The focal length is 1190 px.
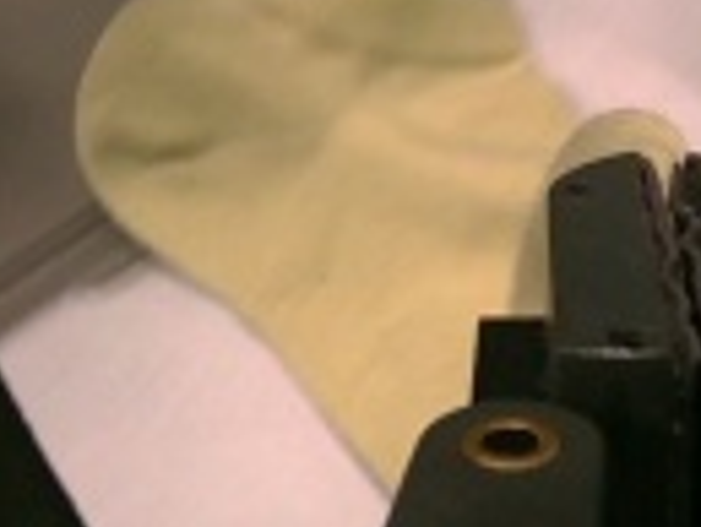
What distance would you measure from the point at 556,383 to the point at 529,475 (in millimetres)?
12

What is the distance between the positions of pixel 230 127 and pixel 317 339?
0.053 metres

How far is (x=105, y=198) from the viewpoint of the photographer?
0.247 meters

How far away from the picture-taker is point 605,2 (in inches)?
9.77

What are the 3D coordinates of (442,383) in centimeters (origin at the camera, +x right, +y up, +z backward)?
(1.6, -2.0, -20.0)

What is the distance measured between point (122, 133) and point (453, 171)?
0.228ft

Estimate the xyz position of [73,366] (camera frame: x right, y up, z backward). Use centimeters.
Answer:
(-5.1, -1.9, -24.0)

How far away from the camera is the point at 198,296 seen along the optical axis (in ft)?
0.784

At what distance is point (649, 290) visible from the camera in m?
0.086

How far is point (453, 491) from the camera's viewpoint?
0.224 feet

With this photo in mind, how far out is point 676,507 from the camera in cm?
8.0

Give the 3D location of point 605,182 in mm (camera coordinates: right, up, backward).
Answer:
(26, 8, -115)

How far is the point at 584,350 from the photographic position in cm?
7.9

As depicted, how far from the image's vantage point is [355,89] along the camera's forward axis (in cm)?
24.5

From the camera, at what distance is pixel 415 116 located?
24.1 cm
